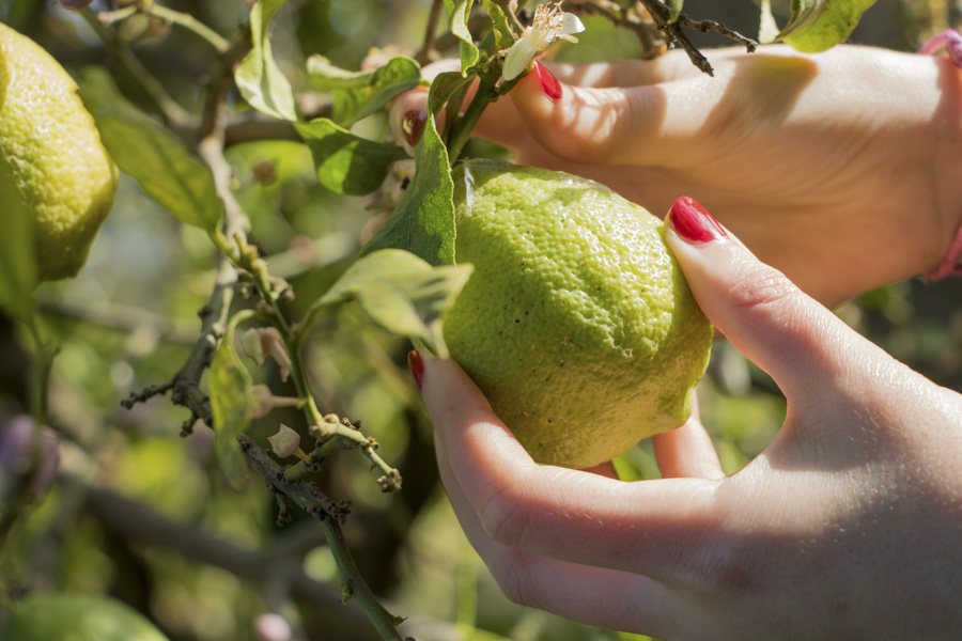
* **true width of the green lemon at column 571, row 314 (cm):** 8
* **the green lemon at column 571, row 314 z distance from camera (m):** 0.25
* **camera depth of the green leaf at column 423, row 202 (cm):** 23
